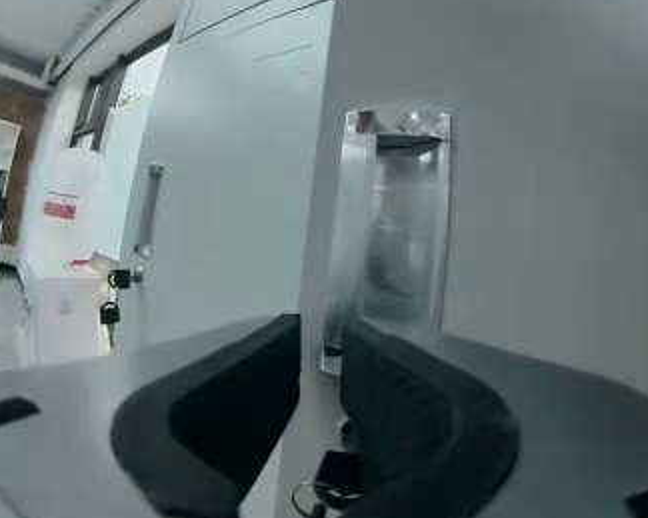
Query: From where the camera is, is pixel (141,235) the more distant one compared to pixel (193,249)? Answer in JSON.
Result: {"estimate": true}
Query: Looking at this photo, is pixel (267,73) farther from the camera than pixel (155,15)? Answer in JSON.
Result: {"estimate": false}
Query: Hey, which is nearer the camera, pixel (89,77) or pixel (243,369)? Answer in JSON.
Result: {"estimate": "pixel (243,369)"}
